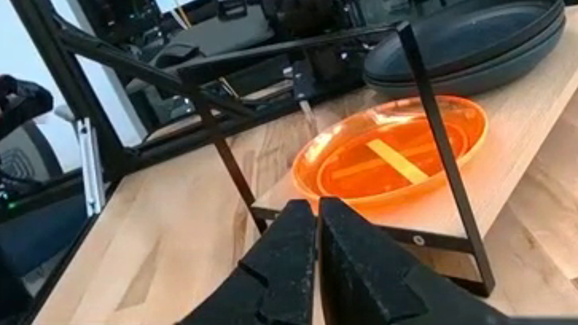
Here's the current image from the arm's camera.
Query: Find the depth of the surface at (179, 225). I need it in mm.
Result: 583mm.
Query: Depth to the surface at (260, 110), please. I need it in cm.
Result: 77.3cm.
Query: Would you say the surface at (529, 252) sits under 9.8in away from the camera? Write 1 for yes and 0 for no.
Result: 0
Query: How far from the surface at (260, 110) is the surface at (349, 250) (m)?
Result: 0.700m.
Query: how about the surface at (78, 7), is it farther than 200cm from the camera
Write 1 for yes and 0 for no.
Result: 1
